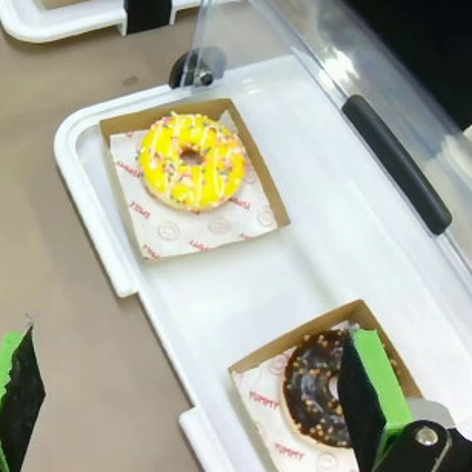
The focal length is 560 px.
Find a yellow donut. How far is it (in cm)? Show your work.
Pixel: (192, 160)
Edge pixels: (142, 141), (240, 183)
Size in the image = √((240 - 142)² + (183 - 141)²) = 107 px
True size ≈ 9.2 cm
Depth = focal length × true size / size in the image = 560 × 9.2 / 107 = 48.1 cm
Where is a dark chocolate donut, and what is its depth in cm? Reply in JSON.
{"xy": [315, 362], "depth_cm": 38.6}
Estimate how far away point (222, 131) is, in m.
0.496
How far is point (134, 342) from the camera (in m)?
0.419
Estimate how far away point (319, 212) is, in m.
0.495
